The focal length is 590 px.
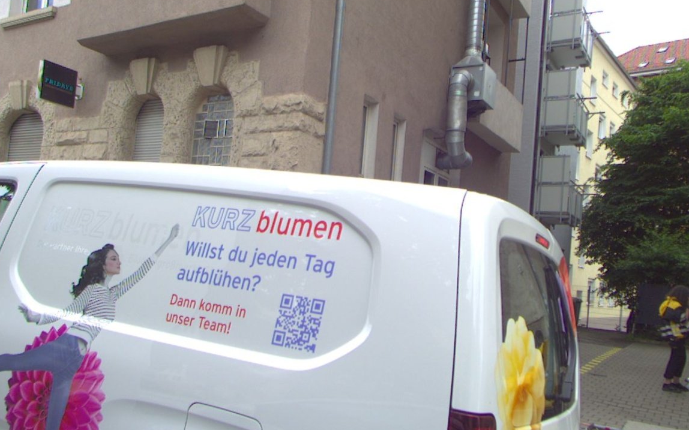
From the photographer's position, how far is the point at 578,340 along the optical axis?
6.90 feet

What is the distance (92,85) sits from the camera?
10162 millimetres

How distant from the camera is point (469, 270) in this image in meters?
1.59

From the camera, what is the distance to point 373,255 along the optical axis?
1550mm

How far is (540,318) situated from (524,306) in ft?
0.95

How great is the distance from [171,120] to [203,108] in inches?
20.8

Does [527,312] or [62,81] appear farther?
[62,81]

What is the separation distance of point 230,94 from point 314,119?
1.40 m

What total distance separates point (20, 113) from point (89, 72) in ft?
7.66

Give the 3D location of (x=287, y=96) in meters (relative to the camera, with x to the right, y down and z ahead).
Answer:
(-0.75, -1.48, 7.82)

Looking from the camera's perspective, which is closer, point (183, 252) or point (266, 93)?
point (183, 252)

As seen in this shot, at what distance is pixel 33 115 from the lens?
37.7 ft

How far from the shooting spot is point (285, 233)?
1754 millimetres

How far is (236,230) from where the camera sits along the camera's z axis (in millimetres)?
1931

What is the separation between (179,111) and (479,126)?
6.30 meters

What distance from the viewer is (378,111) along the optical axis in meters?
9.37

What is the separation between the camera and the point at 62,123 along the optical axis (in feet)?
34.3

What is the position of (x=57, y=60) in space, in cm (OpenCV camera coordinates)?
(-519, -268, 1078)

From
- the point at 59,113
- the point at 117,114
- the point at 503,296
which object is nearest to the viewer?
the point at 503,296

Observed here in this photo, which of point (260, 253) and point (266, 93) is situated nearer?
point (260, 253)

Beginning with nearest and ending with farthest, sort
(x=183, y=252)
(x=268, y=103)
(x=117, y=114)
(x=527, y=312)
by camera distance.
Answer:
(x=527, y=312) < (x=183, y=252) < (x=268, y=103) < (x=117, y=114)

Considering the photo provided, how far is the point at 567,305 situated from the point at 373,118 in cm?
751

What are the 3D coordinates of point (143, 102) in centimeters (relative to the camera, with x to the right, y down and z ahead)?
(-328, -175, 971)
